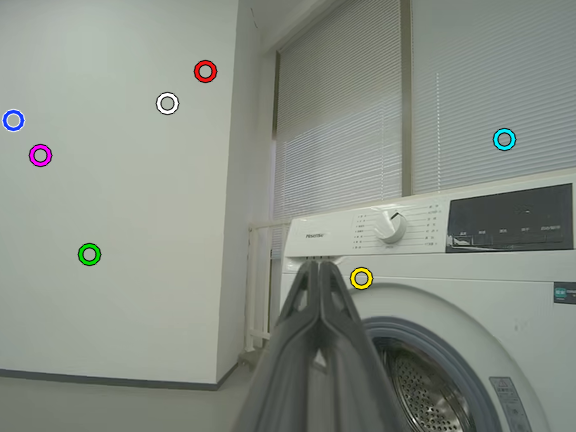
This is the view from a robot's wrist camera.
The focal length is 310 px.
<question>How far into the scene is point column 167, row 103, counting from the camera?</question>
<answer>Estimated at 172 centimetres.</answer>
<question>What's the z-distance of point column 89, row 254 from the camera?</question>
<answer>That's 168 centimetres.</answer>
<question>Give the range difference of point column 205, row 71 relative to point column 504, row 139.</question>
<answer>The gap is 68 centimetres.</answer>
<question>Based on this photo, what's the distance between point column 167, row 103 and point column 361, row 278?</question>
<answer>~159 centimetres</answer>
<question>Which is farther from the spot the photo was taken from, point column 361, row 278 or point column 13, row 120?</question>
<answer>Point column 13, row 120 is the farther one.</answer>
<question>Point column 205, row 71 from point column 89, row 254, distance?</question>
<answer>Roughly 115 centimetres in a straight line.</answer>
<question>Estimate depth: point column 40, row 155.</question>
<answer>Around 169 centimetres.</answer>
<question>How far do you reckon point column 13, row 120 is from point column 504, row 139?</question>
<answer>About 233 centimetres, straight-line.</answer>
